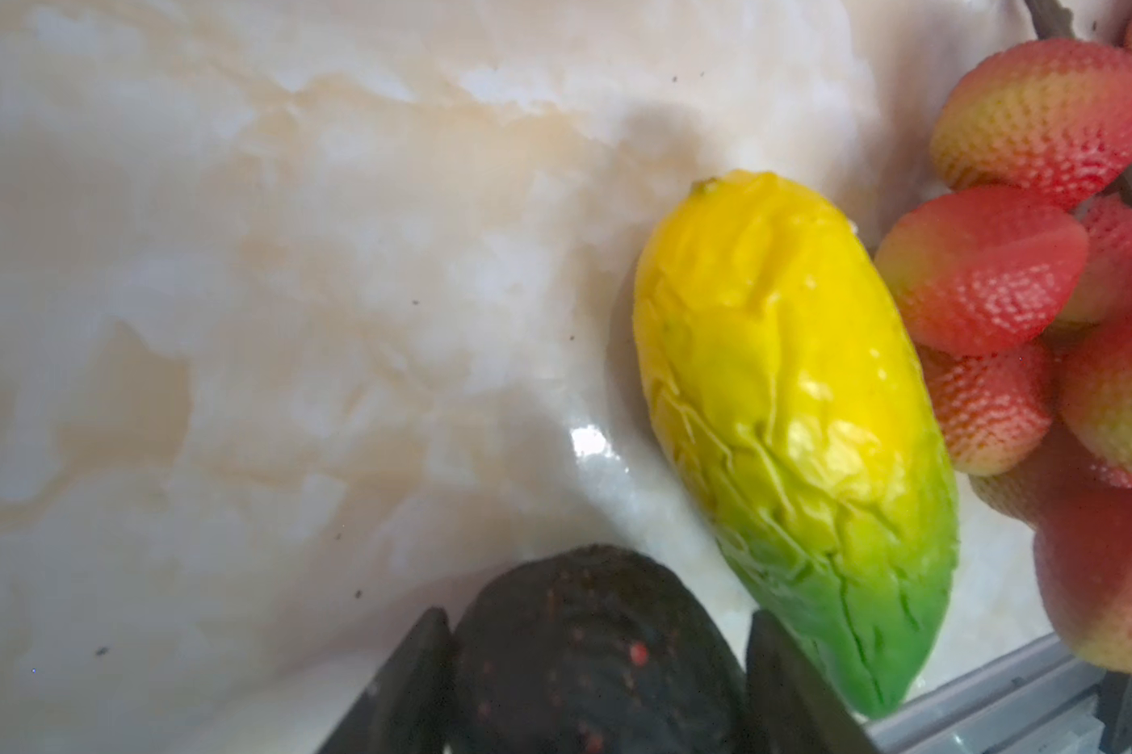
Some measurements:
From one end to the other, the yellow-green fruit at [794, 424] is roughly eleven centimetres.
The span of the yellow-green fruit at [794, 424] from edge to edge is four centimetres.
Seen from the camera, the yellow-green fruit at [794, 424] lies at a depth of eight centimetres.
